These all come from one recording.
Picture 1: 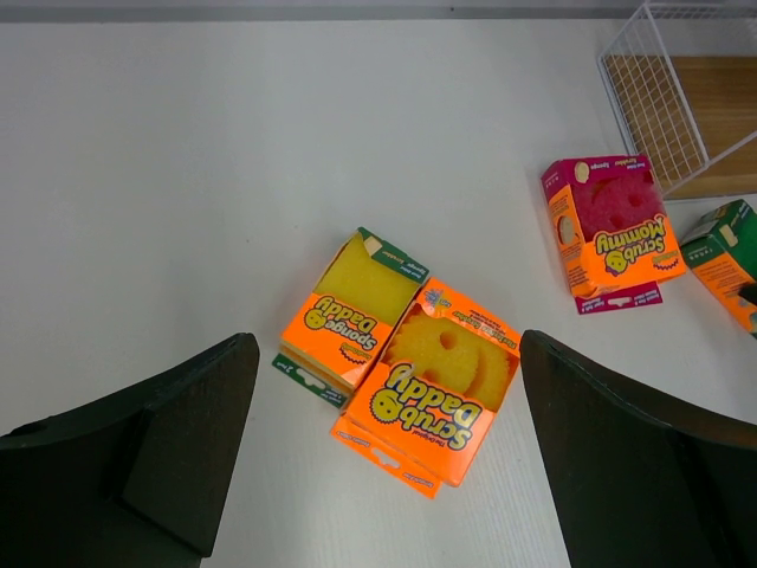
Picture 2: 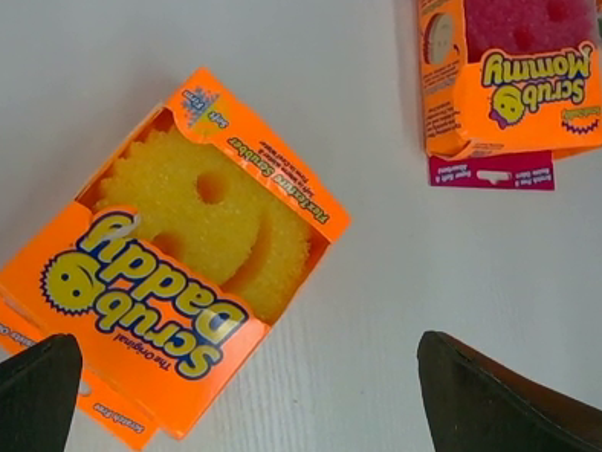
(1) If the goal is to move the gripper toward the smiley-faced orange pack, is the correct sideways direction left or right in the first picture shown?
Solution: right
